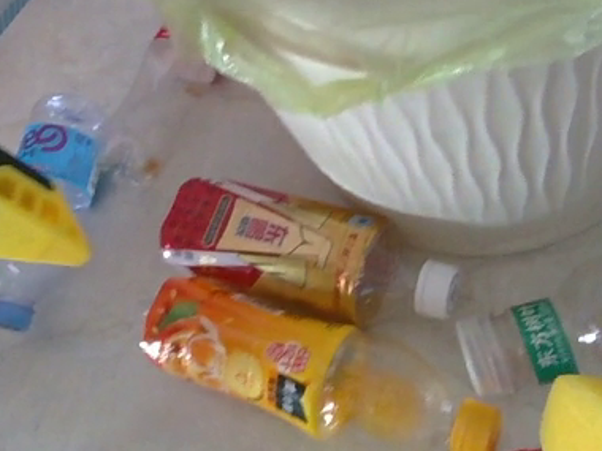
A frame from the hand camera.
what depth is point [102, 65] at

Around 60.6 cm.

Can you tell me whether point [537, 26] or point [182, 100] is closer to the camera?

Point [537, 26].

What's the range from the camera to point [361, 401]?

Around 35.4 cm.

